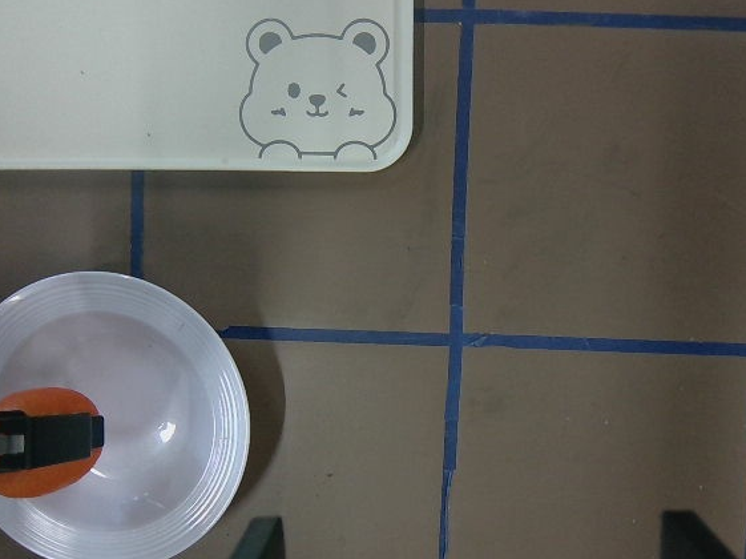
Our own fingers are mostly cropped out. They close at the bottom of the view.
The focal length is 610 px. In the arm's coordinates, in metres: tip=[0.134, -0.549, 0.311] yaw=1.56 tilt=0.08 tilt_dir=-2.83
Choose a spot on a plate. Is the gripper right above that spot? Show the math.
Plate: at (108, 337)
Going straight down, the gripper lands at: (451, 372)
Offset right in the image ≈ -0.257 m
Offset up in the image ≈ 0.033 m
Image right, in the arm's axes = (cos(yaw), sin(yaw)) = (cos(1.56), sin(1.56)) = (0.011, 1.000)
Image up, in the arm's axes = (-sin(yaw), cos(yaw)) = (-1.000, 0.011)
Move = offset right × image right + offset up × image up = -0.257 × (0.011, 1.000) + 0.033 × (-1.000, 0.011) = (-0.036, -0.257) m
New position = tip + move = (0.134, -0.549) + (-0.036, -0.257) = (0.098, -0.806) m
Distance to move = √((-0.036)² + (-0.257)²) = 0.260 m
Lined up (within 0.02 m)? 0.260 ≥ 0.02, so no
